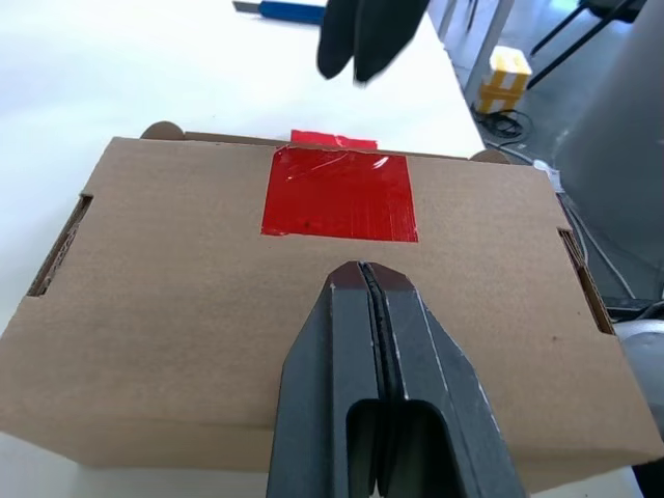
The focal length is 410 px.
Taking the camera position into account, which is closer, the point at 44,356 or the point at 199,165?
the point at 44,356

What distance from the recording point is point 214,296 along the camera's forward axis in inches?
3.99

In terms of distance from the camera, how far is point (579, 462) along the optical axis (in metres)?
0.092

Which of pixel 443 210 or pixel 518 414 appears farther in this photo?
pixel 443 210

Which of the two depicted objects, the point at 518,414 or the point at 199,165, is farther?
the point at 199,165

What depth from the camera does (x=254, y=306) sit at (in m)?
0.101

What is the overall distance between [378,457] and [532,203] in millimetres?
100

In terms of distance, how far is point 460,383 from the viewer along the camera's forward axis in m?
0.061

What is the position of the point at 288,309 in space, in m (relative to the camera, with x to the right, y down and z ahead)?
(-0.010, 0.014, 0.101)

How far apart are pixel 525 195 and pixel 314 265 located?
7.5 centimetres

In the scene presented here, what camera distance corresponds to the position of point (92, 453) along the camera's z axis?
4.01 inches

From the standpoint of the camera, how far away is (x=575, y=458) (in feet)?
0.293

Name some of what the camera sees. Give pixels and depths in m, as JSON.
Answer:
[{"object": "red tape", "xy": [340, 195], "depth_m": 0.128}]

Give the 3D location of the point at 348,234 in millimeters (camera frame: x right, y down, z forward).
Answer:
(5, -5, 118)

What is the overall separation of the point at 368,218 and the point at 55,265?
0.280ft

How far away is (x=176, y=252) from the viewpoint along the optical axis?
10.9 centimetres

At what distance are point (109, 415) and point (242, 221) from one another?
0.190 ft

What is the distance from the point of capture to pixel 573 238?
0.122 metres
